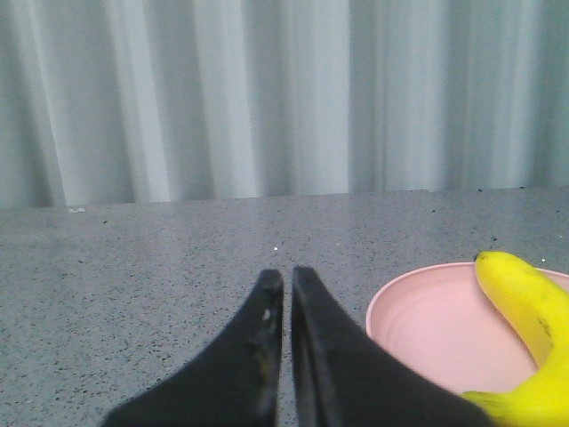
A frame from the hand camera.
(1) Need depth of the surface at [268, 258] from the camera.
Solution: 49.7 centimetres.
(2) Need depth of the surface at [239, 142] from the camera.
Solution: 71.0 centimetres.
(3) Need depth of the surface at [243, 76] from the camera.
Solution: 67.5 centimetres.
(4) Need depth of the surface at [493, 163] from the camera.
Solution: 70.0 centimetres.
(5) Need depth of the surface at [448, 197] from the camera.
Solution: 67.1 centimetres.
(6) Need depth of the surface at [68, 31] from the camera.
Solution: 66.4 centimetres.
